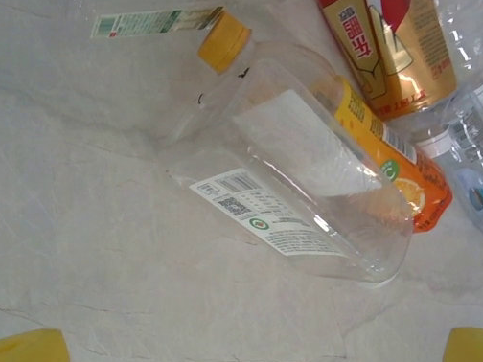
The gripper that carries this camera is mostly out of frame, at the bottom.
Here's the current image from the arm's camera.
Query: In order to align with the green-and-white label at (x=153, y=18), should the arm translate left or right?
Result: Left
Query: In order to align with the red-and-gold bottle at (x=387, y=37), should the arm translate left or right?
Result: Right
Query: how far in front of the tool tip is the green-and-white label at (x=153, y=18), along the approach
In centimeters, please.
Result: 15.0 cm
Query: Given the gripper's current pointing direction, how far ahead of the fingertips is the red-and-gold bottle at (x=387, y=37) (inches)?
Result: 8.7 in
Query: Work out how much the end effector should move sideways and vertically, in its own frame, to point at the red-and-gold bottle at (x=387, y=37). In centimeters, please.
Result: Right by 9.5 cm, up by 6.4 cm
